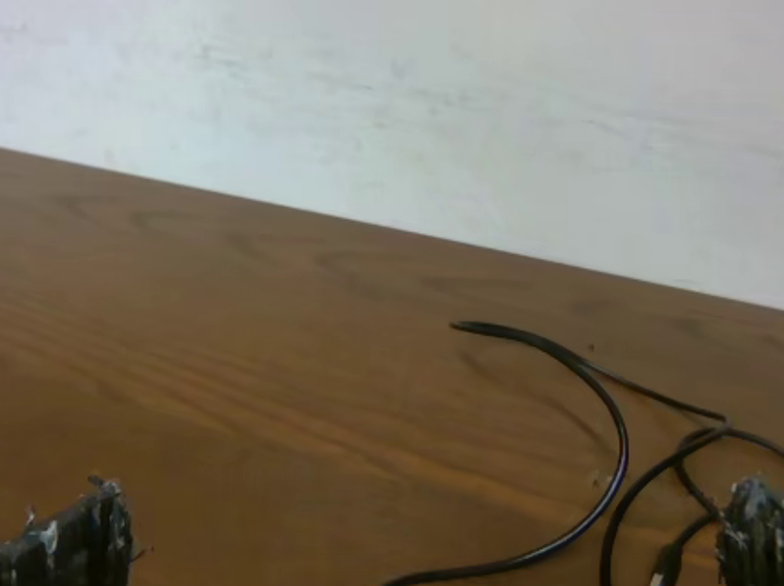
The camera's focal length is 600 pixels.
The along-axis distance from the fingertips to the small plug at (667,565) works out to 14.9 centimetres.
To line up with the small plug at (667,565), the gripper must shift right.
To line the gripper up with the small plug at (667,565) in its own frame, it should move 12.7 centimetres right and 16.1 centimetres down.
